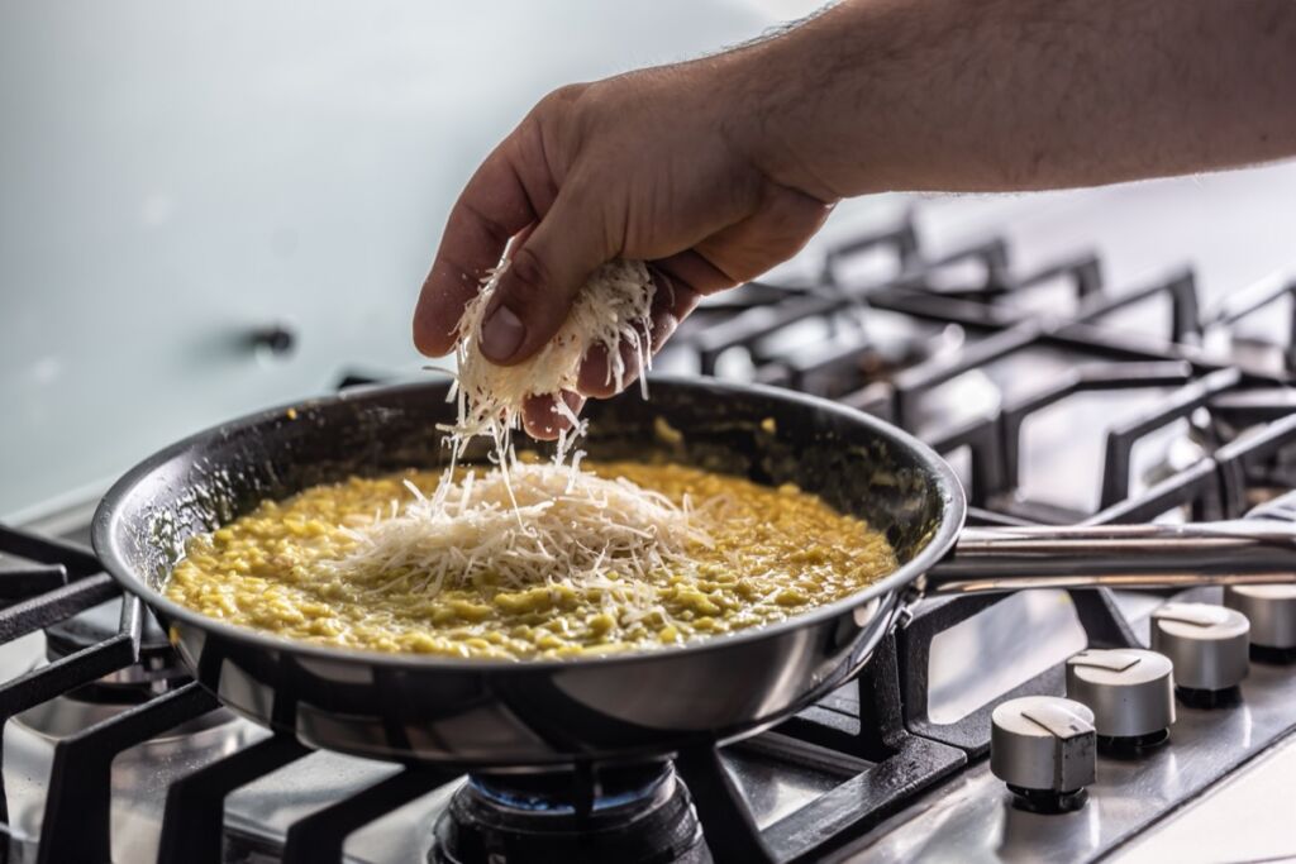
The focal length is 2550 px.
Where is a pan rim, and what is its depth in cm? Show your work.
Pixel: (519, 666)
Endpoints: (104, 562), (959, 530)
Size in pixels = sqrt((959 - 104)**2 + (562 - 530)**2) = 856 px
Physical size ~ 27.5 cm
Distance from the camera = focal length * physical size / size in pixels = 2550 * 27.5 / 856 = 81.9 cm
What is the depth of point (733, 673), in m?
0.786
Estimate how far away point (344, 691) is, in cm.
78.1
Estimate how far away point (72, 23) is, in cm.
109.3
